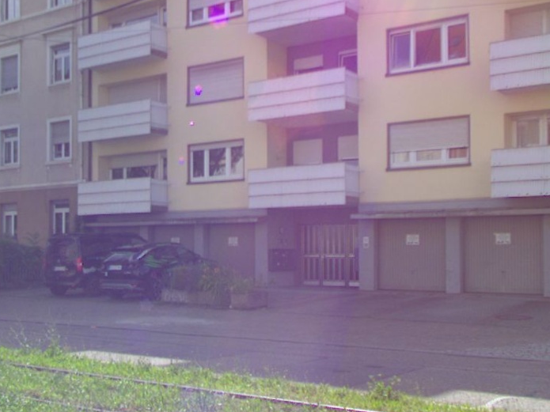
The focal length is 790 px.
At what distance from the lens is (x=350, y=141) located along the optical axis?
88.3ft

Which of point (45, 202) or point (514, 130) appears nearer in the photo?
point (514, 130)

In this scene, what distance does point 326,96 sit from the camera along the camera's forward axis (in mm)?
24708

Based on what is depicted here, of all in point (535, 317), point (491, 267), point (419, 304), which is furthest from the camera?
point (491, 267)

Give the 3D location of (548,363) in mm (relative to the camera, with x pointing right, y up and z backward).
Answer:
(3853, -2201, -11990)

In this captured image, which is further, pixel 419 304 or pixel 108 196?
pixel 108 196

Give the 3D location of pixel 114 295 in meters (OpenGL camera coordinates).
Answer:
(-4.84, -2.62, -23.30)

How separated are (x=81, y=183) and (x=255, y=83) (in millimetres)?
9271

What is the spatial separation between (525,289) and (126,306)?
36.0 ft

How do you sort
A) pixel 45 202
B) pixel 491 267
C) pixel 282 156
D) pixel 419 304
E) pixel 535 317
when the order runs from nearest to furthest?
pixel 535 317
pixel 419 304
pixel 491 267
pixel 282 156
pixel 45 202

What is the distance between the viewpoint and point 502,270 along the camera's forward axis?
23.2m

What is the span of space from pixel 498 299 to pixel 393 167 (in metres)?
5.10

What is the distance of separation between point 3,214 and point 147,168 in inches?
325

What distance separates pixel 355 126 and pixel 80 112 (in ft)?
35.3

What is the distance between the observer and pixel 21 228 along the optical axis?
33.1m

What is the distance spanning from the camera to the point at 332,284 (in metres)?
27.2

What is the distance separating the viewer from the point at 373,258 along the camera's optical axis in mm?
24852

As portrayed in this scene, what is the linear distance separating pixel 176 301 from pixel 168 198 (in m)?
8.22

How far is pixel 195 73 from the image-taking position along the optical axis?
94.3 ft

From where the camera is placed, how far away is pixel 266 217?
26805mm

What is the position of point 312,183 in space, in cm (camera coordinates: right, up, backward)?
(109, 65, -2479)

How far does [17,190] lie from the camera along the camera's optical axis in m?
33.3

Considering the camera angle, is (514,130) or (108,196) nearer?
(514,130)
